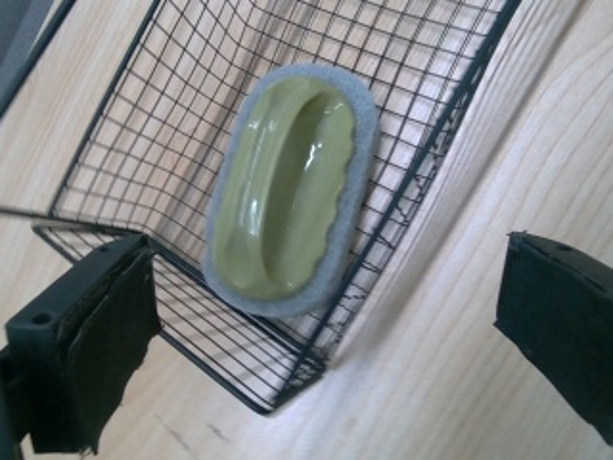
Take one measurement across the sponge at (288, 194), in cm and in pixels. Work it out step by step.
Real size ≈ 13.4 cm
Opposite edges: (256, 312), (324, 66)
Size in pixels = sqrt((324 - 256)^2 + (312 - 66)^2) = 255 px
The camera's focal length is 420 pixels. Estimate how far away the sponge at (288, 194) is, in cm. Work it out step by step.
Distance = focal length * real size / size in pixels = 420 * 13.4 / 255 = 22.1 cm
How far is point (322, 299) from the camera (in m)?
0.210
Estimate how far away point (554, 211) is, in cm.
19.2
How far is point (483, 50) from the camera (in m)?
0.131
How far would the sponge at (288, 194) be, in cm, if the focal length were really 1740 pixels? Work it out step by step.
Distance = focal length * real size / size in pixels = 1740 * 13.4 / 255 = 91.4 cm
